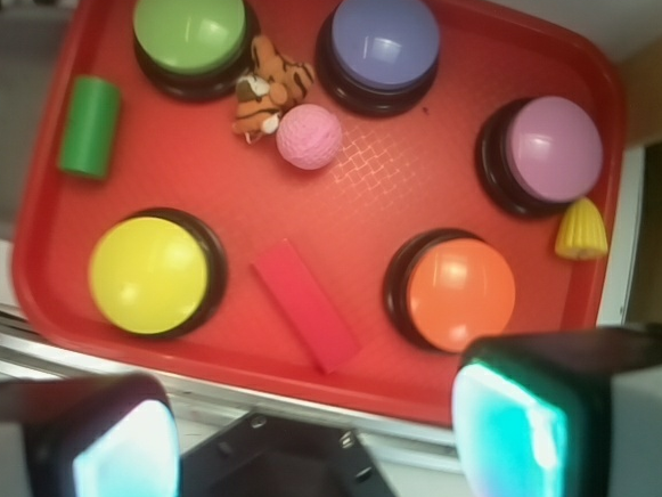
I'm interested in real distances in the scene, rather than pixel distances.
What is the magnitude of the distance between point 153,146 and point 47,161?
0.069m

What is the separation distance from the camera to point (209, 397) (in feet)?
0.800

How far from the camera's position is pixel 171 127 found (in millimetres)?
251

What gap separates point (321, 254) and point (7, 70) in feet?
0.873

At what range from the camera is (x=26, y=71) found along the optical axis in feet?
0.810

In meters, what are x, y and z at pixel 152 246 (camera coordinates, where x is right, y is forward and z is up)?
(-0.105, 0.215, 0.001)

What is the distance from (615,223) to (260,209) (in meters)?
0.279

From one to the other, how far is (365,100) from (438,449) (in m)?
0.247

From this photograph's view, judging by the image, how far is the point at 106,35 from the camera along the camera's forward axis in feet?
0.818

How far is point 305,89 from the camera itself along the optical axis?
0.229 meters

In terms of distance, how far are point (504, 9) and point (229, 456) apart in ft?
1.197

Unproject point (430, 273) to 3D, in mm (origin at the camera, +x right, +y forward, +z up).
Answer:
(62, 236, -15)

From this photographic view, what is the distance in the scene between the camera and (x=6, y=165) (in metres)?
0.244

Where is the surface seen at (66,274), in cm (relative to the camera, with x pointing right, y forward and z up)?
(-17.9, 24.1, -1.7)

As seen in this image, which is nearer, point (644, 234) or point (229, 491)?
point (229, 491)

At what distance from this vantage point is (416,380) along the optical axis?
0.870 feet

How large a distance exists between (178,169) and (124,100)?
6.1 centimetres

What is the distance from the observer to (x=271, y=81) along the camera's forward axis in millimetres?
233

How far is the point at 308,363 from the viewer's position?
0.256 m
